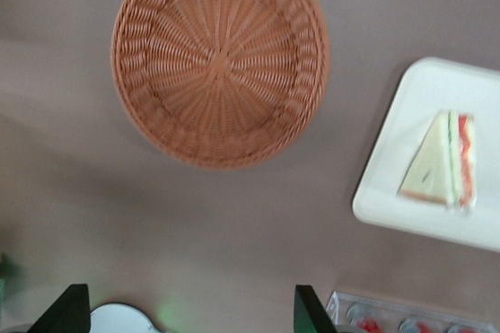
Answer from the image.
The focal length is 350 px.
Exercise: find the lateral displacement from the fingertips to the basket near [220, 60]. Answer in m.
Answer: right: 0.014
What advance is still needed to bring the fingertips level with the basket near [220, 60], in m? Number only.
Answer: 0.371
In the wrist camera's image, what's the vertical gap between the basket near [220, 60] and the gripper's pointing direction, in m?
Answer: up: 0.164
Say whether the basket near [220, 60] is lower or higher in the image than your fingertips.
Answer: higher
